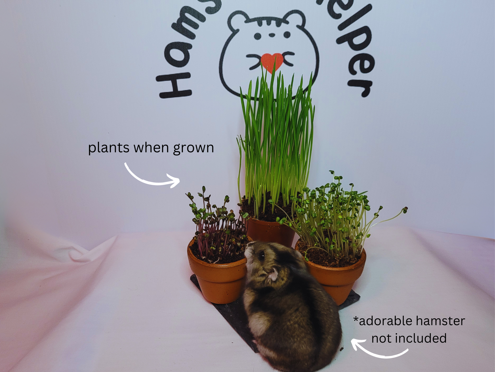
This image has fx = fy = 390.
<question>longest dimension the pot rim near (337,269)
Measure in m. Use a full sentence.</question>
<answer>Measured along its longest side, the pot rim near (337,269) is about 0.051 meters.</answer>
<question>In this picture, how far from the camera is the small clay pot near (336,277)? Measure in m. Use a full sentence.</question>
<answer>Looking through the camera, the small clay pot near (336,277) is about 0.275 meters away.</answer>
